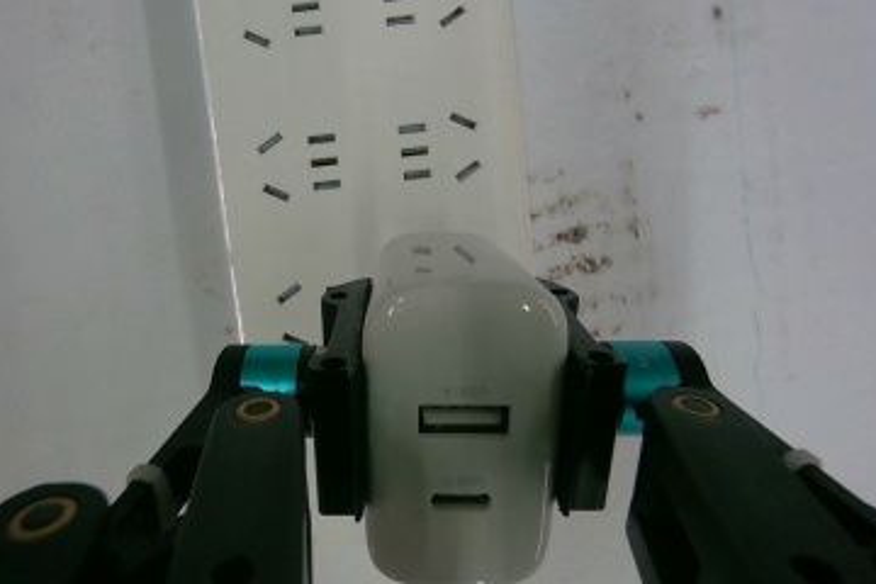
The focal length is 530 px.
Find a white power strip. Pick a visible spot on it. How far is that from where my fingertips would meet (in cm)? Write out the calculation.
Where the fingertips would meet: at (430, 322), depth ~ 11.2 cm
White power strip: at (361, 91), depth ~ 14.5 cm
Ahead = object depth - fingertip depth = 14.5 - 11.2 = 3.3 cm
Right of the fingertips ~ -1.6 cm
Down from the fingertips ~ -6.2 cm
Total distance = sqrt(ahead**2 + right**2 + down**2) = sqrt(3.3**2 + (-1.6)**2 + (-6.2)**2) = 7.2 cm
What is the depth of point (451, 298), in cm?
7.4
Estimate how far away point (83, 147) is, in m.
0.173
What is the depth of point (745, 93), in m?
0.174
